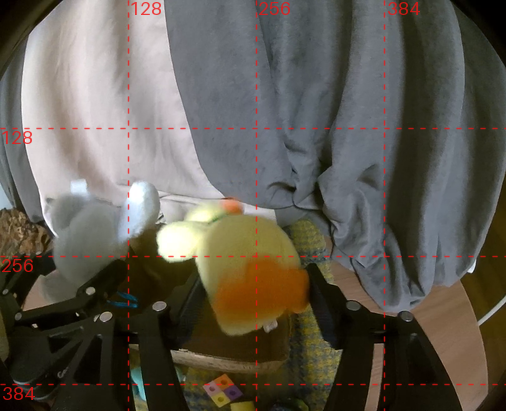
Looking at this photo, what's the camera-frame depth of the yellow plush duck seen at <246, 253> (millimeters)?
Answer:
Approximately 95 mm.
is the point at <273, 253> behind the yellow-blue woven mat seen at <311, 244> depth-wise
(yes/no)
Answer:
no
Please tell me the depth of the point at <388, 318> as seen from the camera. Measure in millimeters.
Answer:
Roughly 63 mm from the viewpoint.
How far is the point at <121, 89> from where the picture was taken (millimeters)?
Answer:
The depth is 203 mm.
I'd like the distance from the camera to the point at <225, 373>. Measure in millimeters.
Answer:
The depth is 209 mm.
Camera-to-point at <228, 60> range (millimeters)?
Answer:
Looks like 191 mm.
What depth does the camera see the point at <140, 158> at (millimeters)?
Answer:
Approximately 292 mm.
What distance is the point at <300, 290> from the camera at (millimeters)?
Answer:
Its depth is about 94 mm.
